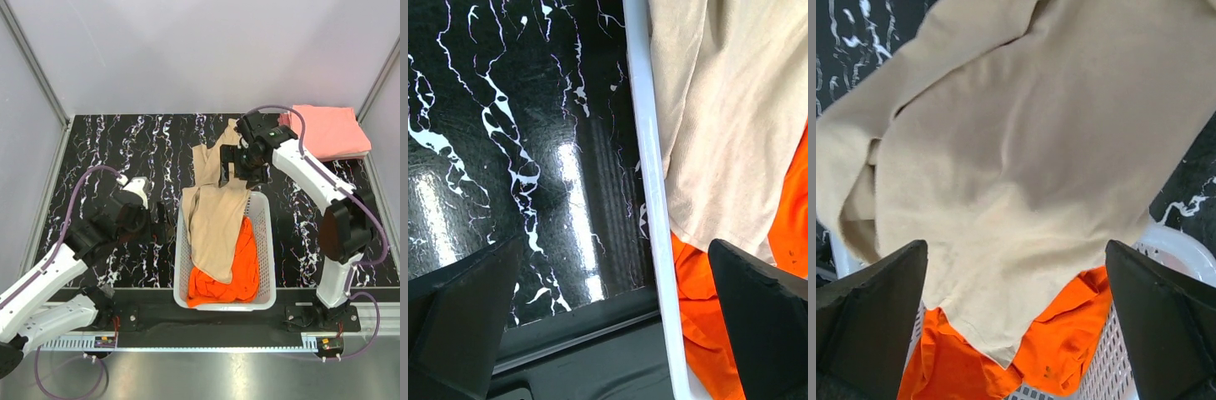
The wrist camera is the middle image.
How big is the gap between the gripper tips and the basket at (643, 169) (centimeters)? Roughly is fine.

Around 8 cm

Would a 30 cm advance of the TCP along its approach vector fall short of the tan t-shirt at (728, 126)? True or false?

False

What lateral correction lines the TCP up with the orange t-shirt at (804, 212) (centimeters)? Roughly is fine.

20 cm right

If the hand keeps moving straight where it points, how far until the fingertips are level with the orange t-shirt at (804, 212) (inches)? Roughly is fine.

Around 6 in

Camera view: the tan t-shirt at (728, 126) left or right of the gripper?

Right

